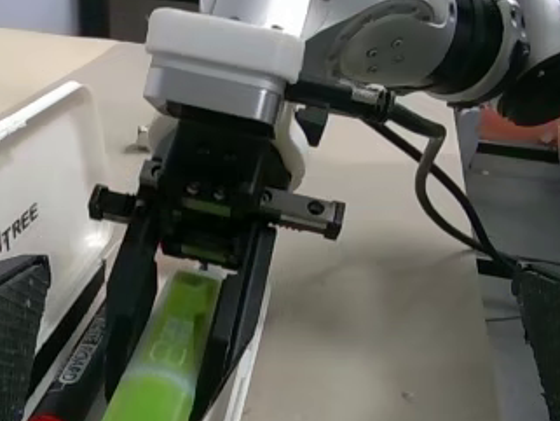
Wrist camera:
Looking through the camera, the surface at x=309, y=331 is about 34.1 cm away.
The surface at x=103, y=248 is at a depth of 34.3 cm.
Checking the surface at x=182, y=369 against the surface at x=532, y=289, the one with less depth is the surface at x=532, y=289.
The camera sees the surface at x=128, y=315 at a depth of 23.5 cm.
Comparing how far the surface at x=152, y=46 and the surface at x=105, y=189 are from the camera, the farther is the surface at x=105, y=189.
